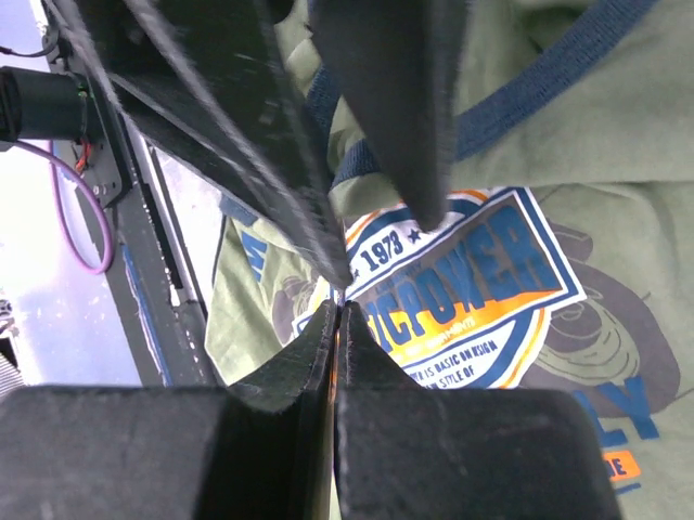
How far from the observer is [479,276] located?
0.705 ft

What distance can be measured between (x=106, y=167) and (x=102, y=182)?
2.0cm

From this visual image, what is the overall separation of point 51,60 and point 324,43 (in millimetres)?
482

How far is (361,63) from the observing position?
0.103 metres

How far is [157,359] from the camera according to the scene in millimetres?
429

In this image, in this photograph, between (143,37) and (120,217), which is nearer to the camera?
(143,37)

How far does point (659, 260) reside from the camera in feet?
0.553

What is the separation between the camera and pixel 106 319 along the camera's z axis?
48.6 centimetres

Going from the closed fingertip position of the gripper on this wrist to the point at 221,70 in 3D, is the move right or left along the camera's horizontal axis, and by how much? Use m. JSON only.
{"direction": "left", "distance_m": 0.017}

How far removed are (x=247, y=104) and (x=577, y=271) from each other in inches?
6.56

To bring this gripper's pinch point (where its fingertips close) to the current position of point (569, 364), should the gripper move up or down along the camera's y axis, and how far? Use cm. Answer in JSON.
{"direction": "down", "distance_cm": 3.2}

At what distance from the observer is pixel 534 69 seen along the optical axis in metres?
0.174

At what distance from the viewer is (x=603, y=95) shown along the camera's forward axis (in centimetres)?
16.2

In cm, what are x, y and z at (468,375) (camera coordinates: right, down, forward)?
(6.1, 6.3, 22.9)

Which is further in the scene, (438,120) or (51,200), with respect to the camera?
(51,200)

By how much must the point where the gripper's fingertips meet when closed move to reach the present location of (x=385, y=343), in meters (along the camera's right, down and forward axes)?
(0.023, 0.033, 0.107)

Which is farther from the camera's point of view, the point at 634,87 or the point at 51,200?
the point at 51,200

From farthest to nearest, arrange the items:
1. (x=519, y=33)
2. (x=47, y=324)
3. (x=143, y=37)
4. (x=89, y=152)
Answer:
1. (x=47, y=324)
2. (x=89, y=152)
3. (x=519, y=33)
4. (x=143, y=37)

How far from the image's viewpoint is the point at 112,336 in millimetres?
485

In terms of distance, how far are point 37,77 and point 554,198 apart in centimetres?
44.5

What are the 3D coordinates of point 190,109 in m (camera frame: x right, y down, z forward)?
(-0.039, -0.035, 0.100)

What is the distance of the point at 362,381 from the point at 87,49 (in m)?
0.097

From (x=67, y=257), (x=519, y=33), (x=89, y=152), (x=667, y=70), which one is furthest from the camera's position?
(x=67, y=257)

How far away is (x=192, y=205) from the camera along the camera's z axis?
1.175 feet

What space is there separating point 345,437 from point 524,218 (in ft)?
0.612

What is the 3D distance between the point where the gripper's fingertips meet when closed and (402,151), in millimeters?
62

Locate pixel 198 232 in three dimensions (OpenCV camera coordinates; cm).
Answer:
(-13.2, -2.1, 35.9)
